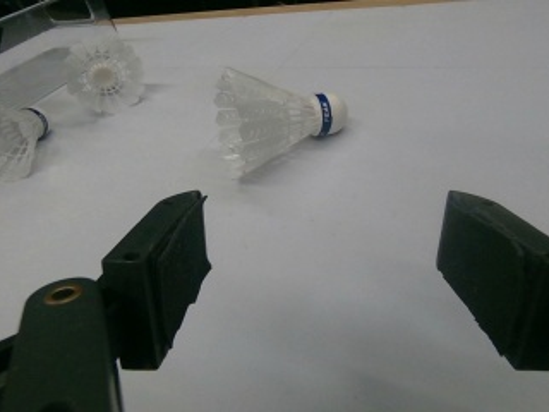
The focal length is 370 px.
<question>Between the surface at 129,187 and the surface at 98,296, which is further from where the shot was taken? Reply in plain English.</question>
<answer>The surface at 129,187 is more distant.</answer>
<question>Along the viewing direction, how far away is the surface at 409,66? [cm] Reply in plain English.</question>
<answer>Around 29.0cm.</answer>
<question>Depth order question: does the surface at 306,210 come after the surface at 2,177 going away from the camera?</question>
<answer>No</answer>
